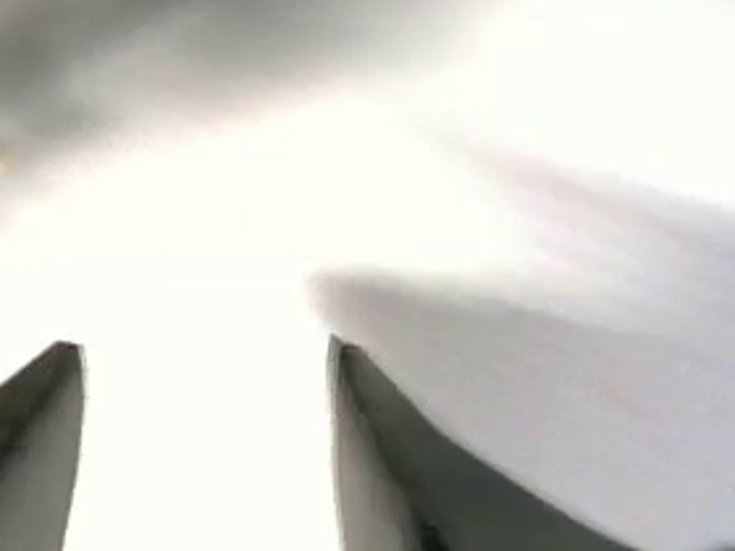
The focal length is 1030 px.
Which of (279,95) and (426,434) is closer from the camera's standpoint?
(426,434)

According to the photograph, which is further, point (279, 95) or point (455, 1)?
point (279, 95)

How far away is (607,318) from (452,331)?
2.8cm

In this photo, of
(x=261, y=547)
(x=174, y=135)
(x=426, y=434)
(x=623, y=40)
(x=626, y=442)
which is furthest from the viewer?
(x=261, y=547)

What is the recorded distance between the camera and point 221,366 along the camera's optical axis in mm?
215

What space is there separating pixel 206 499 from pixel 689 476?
0.354ft

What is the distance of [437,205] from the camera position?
17.7 cm

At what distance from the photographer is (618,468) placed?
177mm

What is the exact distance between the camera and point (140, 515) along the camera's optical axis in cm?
24.6

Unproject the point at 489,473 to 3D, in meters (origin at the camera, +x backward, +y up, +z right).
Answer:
(-0.098, -0.018, 0.011)

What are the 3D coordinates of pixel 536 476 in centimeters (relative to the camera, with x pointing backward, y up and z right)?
(-18.6, -3.5, 2.9)

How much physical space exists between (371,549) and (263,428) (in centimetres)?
9.5

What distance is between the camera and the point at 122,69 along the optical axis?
20.1cm

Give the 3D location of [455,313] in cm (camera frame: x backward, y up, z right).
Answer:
(-18.3, -0.7, 1.5)

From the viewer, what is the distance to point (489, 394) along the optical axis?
0.607ft

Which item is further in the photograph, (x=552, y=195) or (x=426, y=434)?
(x=552, y=195)

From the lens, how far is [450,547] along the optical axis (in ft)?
0.261

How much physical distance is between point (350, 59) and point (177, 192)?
0.050 m

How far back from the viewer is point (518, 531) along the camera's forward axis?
83 mm

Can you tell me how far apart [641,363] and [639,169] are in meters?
0.032

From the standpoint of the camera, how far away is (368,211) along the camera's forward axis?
0.604 ft

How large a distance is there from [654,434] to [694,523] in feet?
0.053

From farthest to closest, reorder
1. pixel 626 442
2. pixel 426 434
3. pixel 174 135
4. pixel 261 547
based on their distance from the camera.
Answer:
1. pixel 261 547
2. pixel 174 135
3. pixel 626 442
4. pixel 426 434
